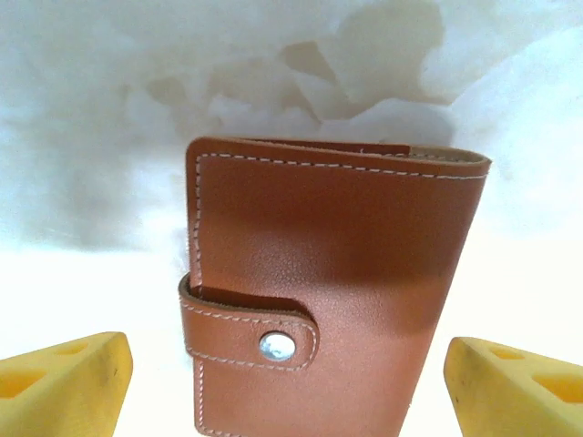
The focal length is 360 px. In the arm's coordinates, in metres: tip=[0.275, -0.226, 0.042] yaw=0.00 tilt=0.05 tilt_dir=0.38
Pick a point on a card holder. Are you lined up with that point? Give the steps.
Card holder: at (328, 274)
Spot straight below the gripper: (288, 342)
Offset right in the image ≈ 0.010 m
Offset up in the image ≈ 0.020 m
Image right, in the arm's axes = (cos(yaw), sin(yaw)) = (cos(0.00), sin(0.00)) = (1.000, 0.000)
Image up, in the arm's axes = (-sin(yaw), cos(yaw)) = (0.000, 1.000)
Move = offset right · image right + offset up · image up = 0.010 · (1.000, 0.000) + 0.020 · (0.000, 1.000) = (0.010, 0.020) m
Target = tip + move = (0.275, -0.226) + (0.010, 0.020) = (0.285, -0.206) m
Length of the move = √(0.010² + 0.020²) = 0.022 m
Lined up (within 0.02 m)? 0.022 ≥ 0.02, so no
